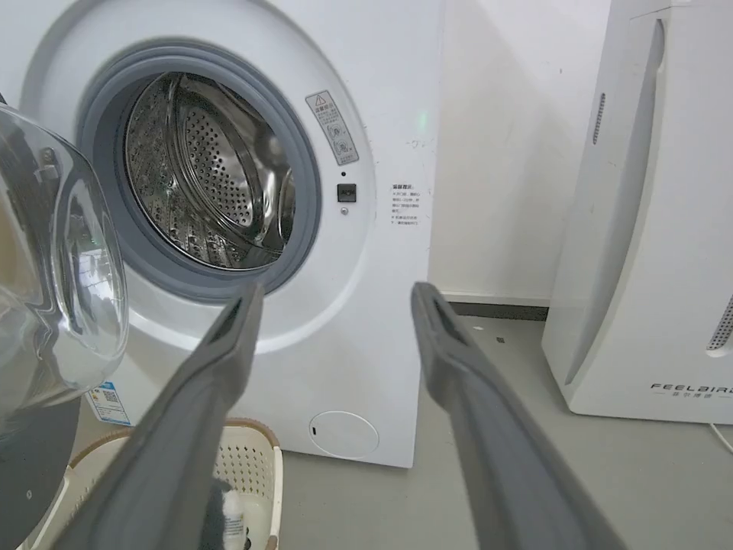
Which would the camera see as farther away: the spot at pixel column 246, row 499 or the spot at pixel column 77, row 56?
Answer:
spot at pixel column 246, row 499
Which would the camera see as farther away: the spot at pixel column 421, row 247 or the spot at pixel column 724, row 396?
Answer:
spot at pixel column 724, row 396
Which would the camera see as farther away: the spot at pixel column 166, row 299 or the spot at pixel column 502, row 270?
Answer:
spot at pixel column 502, row 270
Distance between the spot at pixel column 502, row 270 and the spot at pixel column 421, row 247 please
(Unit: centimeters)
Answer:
60.9
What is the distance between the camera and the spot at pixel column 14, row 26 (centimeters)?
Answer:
37.5
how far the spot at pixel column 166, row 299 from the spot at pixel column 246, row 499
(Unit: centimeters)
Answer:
32.5
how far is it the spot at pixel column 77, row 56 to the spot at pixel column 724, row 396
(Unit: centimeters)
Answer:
109.3
